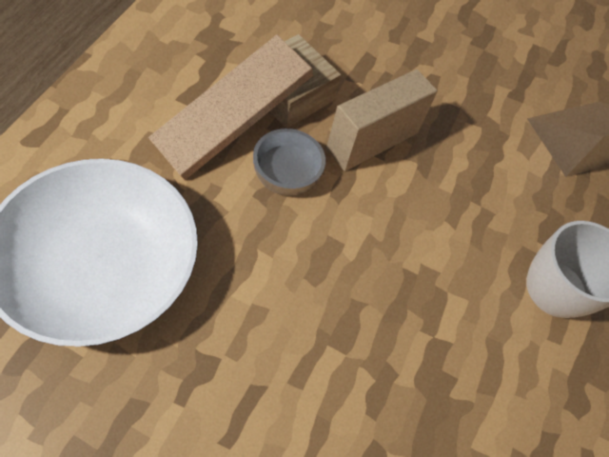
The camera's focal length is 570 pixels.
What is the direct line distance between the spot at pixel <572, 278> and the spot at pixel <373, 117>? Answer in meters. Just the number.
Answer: 0.19
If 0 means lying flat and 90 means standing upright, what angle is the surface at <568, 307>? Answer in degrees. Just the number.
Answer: 84
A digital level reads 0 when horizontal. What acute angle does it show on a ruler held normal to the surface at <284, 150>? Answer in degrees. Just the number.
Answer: 89
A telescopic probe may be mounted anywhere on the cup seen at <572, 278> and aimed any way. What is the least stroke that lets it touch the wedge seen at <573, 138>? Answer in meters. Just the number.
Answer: 0.08
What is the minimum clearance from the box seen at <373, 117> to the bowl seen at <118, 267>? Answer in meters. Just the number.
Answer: 0.13
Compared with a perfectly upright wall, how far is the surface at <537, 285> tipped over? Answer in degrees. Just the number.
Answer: 9
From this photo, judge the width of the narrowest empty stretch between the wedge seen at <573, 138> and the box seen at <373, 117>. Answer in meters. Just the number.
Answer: 0.11
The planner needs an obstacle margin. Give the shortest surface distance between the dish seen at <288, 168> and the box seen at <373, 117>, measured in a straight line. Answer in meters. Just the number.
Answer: 0.01
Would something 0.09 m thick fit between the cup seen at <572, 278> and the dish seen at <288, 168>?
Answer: Yes.
